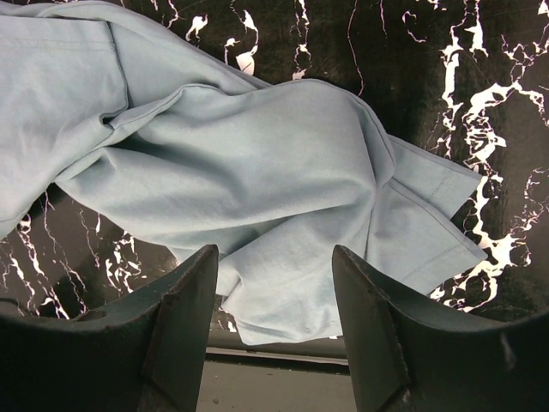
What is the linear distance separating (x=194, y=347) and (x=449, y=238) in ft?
0.705

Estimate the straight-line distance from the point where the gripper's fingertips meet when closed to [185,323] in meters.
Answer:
0.058

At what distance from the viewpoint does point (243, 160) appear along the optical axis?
26.0 cm

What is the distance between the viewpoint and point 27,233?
1.257 ft

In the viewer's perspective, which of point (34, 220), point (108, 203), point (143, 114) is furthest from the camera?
point (34, 220)

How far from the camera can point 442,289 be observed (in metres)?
0.279

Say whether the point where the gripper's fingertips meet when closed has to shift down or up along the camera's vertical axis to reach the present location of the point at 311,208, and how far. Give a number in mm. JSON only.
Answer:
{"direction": "up", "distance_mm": 20}

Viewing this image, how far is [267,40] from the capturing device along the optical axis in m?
0.247

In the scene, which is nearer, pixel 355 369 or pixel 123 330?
pixel 123 330

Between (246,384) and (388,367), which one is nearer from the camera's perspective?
(388,367)

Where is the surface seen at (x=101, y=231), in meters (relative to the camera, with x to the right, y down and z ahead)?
(-0.186, 0.023, 0.353)

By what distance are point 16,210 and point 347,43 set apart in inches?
13.46

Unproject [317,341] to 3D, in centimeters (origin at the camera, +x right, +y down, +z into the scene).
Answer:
(4.0, 13.2, 33.6)

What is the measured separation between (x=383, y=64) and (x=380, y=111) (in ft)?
0.103

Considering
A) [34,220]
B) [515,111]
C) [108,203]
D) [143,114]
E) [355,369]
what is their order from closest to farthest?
[355,369]
[515,111]
[143,114]
[108,203]
[34,220]

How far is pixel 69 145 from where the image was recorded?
26.7 centimetres

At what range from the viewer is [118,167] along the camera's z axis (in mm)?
265

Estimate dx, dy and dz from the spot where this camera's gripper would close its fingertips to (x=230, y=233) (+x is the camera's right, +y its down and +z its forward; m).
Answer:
(-0.038, 0.000, 0.135)

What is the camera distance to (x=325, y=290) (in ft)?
0.932

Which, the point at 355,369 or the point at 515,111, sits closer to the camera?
the point at 355,369

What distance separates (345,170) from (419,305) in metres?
0.149

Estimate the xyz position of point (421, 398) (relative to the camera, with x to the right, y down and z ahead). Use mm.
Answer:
(28, 37, 65)

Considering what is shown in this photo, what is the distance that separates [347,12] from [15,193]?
328mm

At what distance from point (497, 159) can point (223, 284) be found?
0.749 feet

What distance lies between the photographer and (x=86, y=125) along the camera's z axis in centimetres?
25.7

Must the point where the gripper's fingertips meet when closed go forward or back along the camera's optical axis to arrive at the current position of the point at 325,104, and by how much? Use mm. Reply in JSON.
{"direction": "forward", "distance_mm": 72}

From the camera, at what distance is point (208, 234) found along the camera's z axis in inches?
11.35
